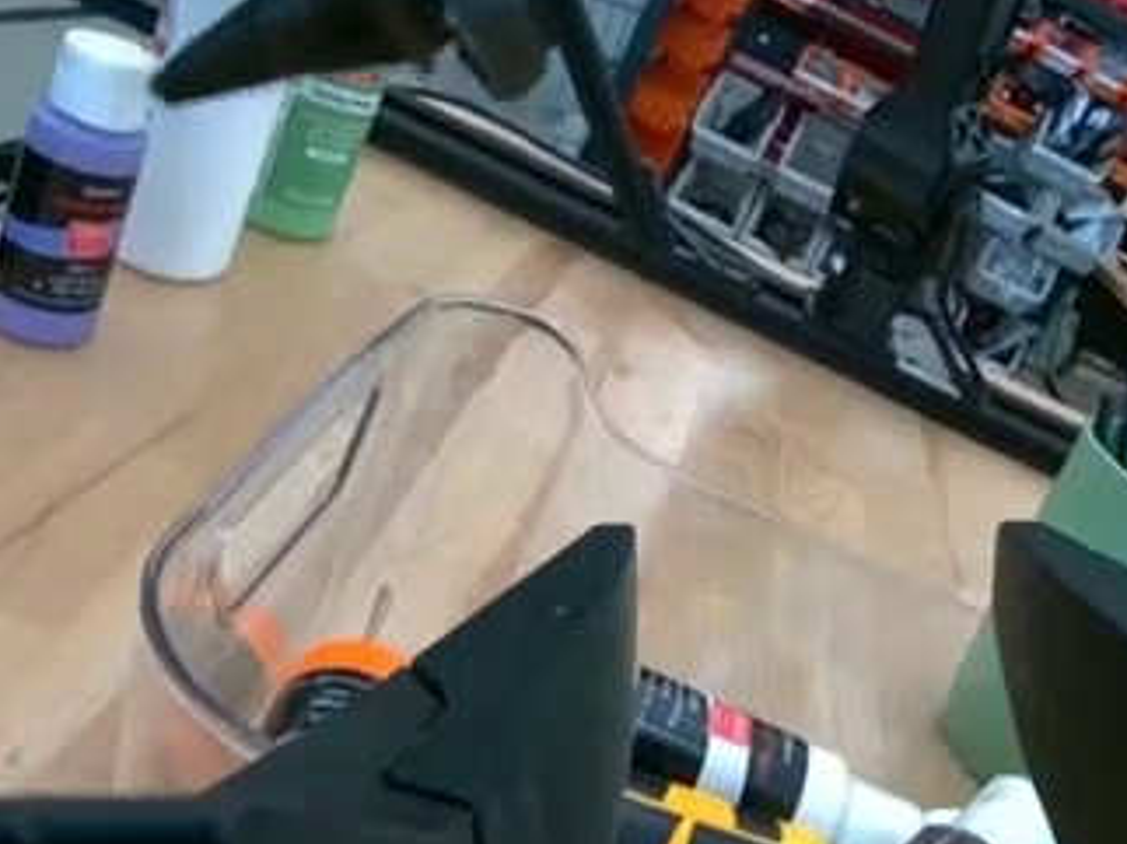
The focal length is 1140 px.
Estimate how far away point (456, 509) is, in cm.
39.3
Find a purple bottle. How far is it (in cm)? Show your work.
Position in the image: (61, 187)
Endpoints: (31, 345), (114, 34)
Size in pixels = √((114 − 31)² + (345 − 34)²) = 322 px
Physical size ≈ 10.3 cm
Depth = focal length × physical size / size in pixels = 1140 × 10.3 / 322 = 36.5 cm
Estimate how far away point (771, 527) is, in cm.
48.4
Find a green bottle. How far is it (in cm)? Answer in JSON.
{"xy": [316, 145], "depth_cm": 49.8}
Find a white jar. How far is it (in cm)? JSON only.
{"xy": [194, 194], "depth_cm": 42.6}
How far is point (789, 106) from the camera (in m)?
2.380
